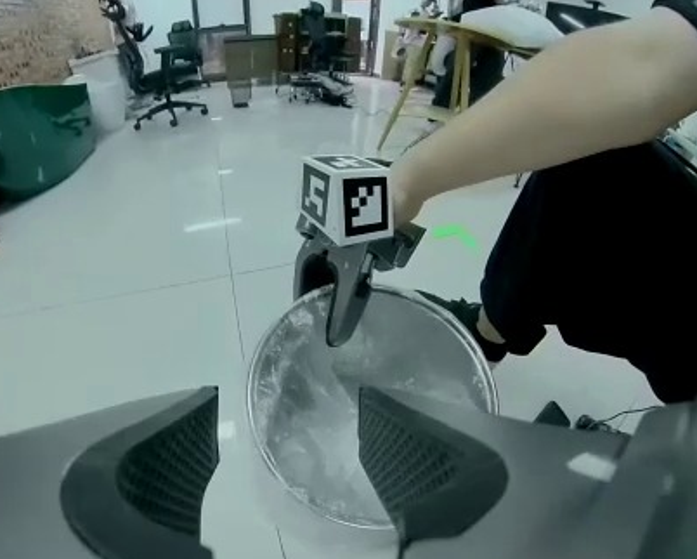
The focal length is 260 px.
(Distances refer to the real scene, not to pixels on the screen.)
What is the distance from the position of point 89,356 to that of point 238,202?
2.418ft

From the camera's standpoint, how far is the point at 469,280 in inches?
32.29

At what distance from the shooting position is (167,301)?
0.58 m

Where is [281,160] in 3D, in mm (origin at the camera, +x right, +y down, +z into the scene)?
(-325, -615, 1238)

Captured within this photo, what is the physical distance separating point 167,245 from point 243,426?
620 millimetres

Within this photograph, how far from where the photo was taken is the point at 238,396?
47.0 cm

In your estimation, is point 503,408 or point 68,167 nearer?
point 503,408

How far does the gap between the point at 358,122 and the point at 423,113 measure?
0.76 meters

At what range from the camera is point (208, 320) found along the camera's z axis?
1.873ft

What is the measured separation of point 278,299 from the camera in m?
0.65

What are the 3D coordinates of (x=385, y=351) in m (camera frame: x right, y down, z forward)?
(0.049, 0.092, 0.338)

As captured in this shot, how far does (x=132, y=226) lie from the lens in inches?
29.43

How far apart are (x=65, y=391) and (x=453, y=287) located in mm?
1058

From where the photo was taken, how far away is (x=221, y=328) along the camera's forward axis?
56.3 centimetres

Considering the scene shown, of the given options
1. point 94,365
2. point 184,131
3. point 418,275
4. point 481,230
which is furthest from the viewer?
point 184,131

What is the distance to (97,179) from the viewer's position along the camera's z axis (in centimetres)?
95.3

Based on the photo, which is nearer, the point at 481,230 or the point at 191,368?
the point at 191,368
